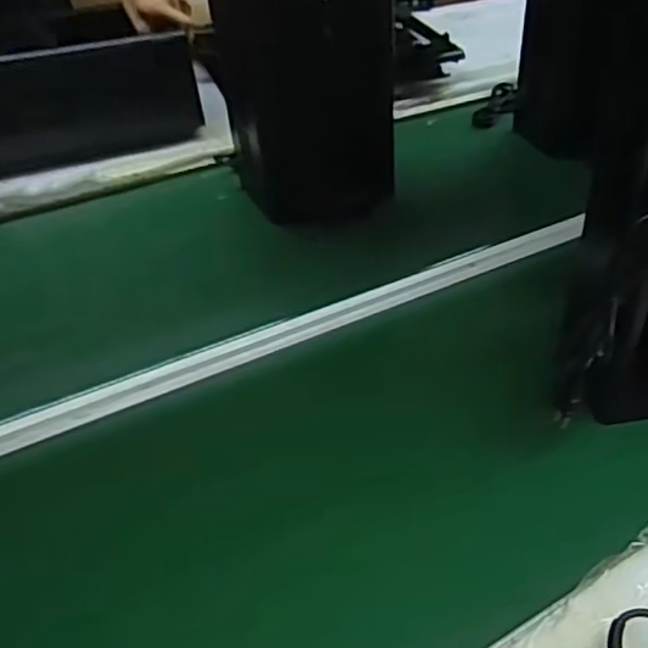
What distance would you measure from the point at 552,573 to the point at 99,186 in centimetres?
80.6

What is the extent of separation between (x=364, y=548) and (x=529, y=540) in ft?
0.63

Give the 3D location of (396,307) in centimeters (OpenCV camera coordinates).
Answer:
(8.9, -1.4, 84.0)

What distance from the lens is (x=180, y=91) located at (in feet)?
3.81

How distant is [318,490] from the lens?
2.723 feet

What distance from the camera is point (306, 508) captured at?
2.711 ft

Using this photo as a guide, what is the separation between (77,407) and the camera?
2.522 feet

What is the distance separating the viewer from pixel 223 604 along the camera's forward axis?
78.3 cm

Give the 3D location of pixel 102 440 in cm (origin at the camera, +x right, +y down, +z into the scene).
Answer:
(-22.1, 12.7, 77.8)

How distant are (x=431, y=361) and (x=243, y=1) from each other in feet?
1.52

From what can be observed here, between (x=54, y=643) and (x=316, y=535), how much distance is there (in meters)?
0.28

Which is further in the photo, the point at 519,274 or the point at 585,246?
the point at 519,274

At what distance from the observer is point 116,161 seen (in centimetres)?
113.7

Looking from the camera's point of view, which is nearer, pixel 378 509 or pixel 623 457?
pixel 623 457

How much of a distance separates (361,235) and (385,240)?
0.138ft

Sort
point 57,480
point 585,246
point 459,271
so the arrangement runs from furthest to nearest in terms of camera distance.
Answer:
point 459,271
point 57,480
point 585,246

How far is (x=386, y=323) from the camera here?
0.84m

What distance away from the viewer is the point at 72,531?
29.69 inches

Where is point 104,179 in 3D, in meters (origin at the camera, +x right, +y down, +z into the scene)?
(-0.292, -0.188, 1.113)

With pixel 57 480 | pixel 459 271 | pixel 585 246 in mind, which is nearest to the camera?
pixel 585 246

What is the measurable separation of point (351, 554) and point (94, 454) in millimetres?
294

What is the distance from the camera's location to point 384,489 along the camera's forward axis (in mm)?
820
